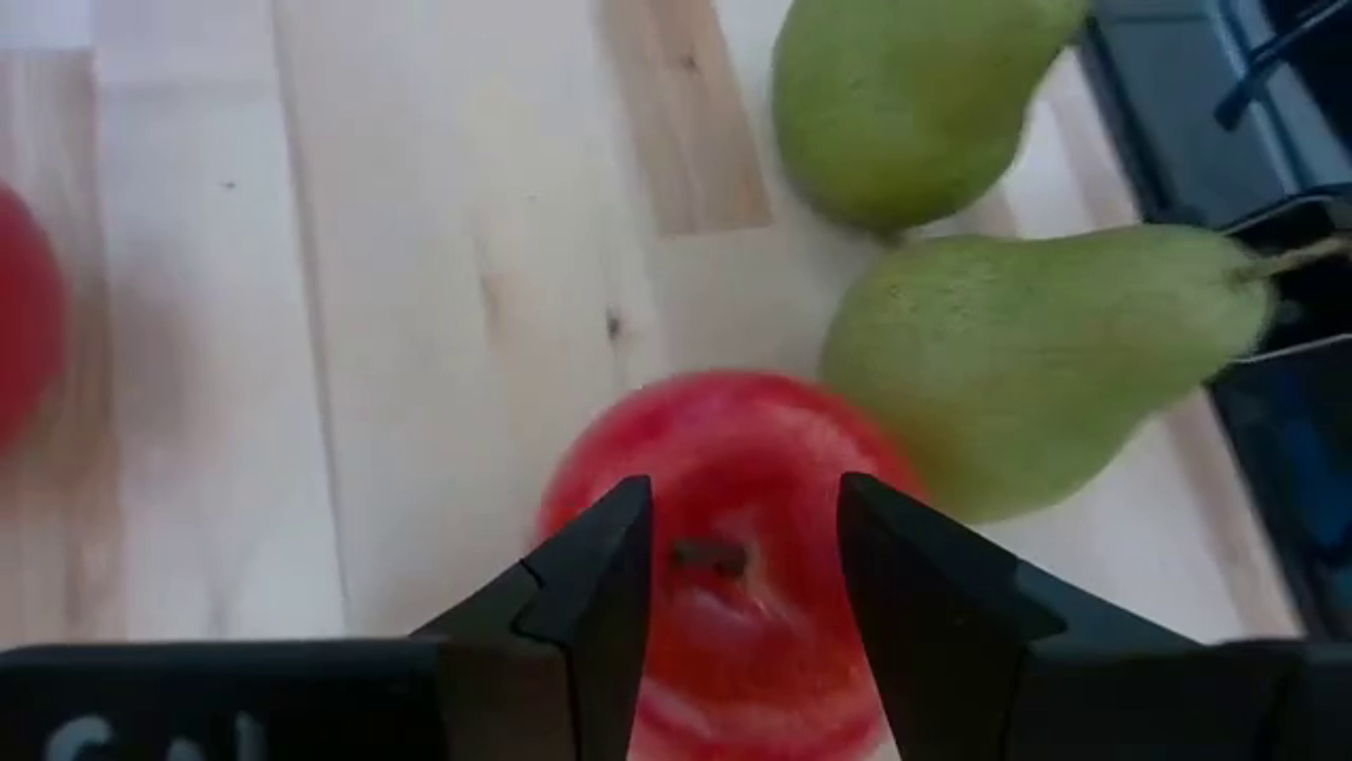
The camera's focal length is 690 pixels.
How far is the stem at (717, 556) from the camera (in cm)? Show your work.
True span ≈ 1.3 cm
Edge pixels: (672, 546), (746, 563)
Span in pixels = sqrt((746 - 672)^2 + (563 - 546)^2) = 76 px
Depth = focal length * true span / span in pixels = 690 * 1.3 / 76 = 11.8 cm
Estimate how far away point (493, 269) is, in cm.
18.9
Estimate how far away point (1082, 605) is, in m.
0.064
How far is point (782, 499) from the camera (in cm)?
11.9
